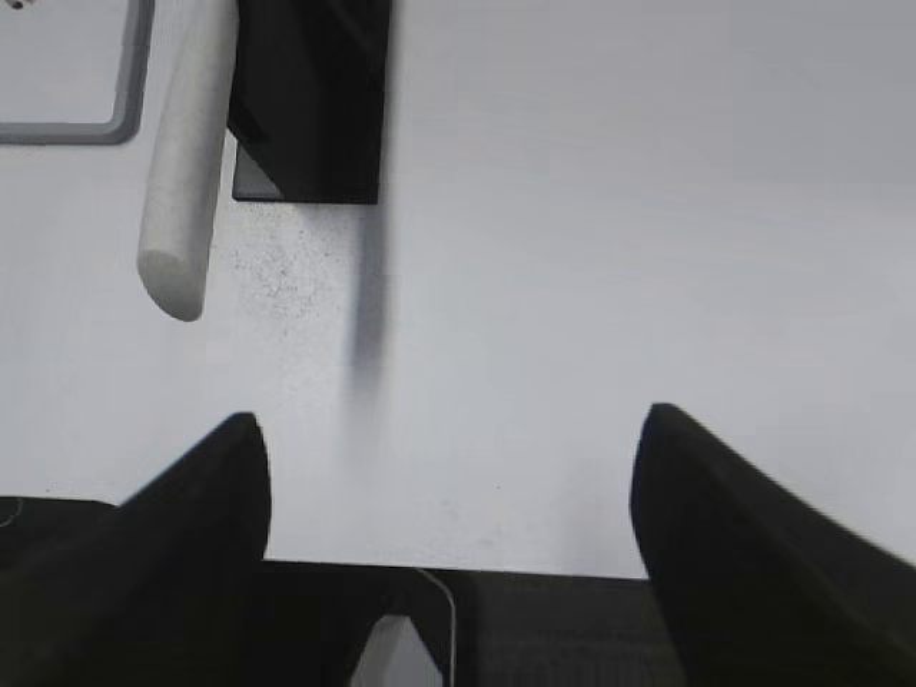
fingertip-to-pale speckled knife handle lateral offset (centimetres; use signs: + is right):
-8.5
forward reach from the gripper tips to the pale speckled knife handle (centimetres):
12.7
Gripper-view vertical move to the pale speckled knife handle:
up
